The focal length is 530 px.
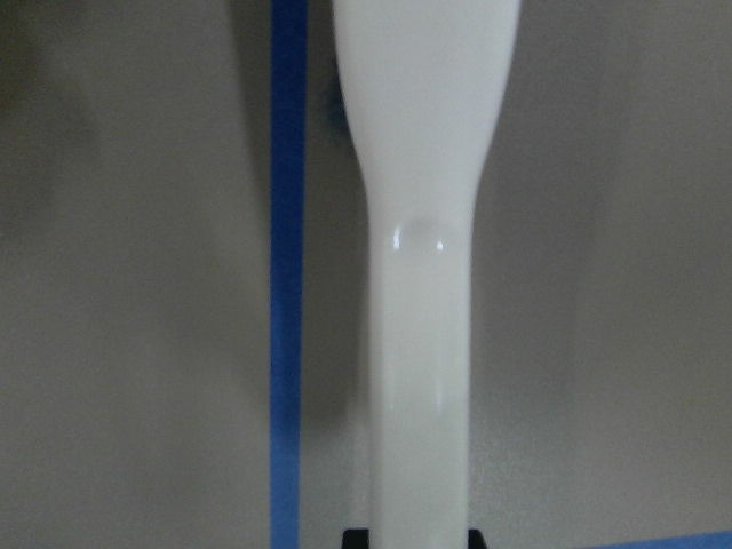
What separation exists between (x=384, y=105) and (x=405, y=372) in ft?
0.17

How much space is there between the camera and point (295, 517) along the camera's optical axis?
18.6cm

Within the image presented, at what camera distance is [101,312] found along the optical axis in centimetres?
15.9

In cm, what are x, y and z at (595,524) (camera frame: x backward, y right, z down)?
(-21.0, 9.1, 10.0)

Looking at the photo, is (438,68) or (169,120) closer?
(438,68)

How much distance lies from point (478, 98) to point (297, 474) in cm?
13.8

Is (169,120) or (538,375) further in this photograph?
(538,375)

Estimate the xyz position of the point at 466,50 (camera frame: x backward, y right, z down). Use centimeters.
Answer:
(-9.8, 1.8, -4.1)

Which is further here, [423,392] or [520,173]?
[520,173]

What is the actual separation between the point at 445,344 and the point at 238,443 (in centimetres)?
10.1

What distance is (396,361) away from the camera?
10.4cm

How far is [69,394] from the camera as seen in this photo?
0.534ft

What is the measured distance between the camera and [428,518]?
0.11 m

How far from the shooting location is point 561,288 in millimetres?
183

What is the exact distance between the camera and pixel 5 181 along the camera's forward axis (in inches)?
5.76

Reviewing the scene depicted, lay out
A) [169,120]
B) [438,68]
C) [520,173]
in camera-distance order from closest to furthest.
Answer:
[438,68] → [169,120] → [520,173]

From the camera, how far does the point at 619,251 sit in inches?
7.23

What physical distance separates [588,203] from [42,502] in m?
0.20

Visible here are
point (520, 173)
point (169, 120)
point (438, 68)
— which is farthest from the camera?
point (520, 173)

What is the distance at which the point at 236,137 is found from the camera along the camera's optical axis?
15.4 cm

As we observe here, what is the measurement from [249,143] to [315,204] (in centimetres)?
2.6

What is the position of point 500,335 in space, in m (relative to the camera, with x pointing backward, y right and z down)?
(-0.183, 0.046, 0.022)
